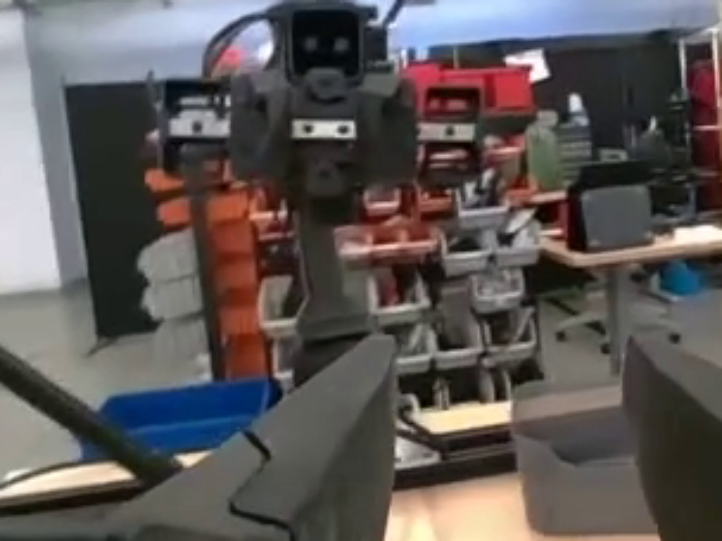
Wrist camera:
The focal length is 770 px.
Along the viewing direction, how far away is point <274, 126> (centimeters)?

It's 40.0 cm away.

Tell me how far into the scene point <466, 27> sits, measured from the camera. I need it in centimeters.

Maybe 470.2 cm.

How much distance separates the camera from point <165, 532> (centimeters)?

Somewhere near 4.0 cm.

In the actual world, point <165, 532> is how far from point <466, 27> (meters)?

Close to 4.954 m.

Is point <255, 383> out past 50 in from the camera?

yes

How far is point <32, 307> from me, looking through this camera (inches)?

The depth is 207.7 in.

